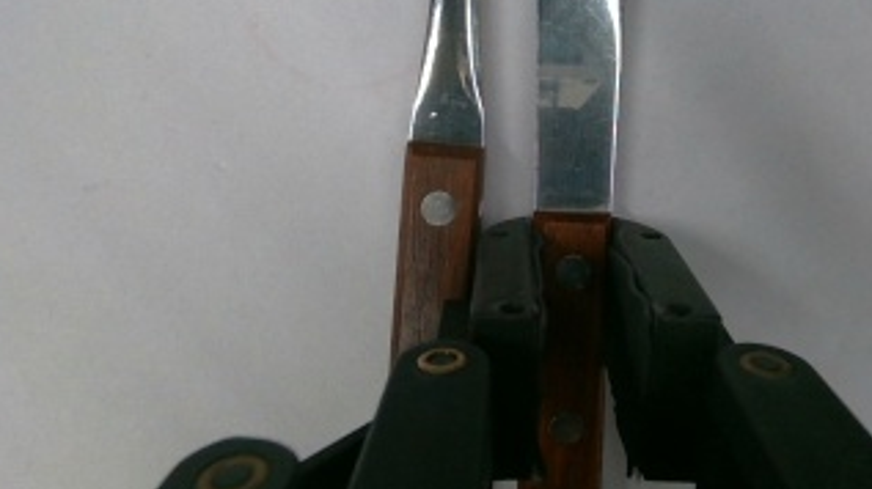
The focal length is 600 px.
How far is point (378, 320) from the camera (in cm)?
10.8
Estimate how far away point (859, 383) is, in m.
0.109
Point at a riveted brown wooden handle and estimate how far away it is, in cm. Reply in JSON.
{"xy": [441, 166], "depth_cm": 9.4}
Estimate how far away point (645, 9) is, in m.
0.101
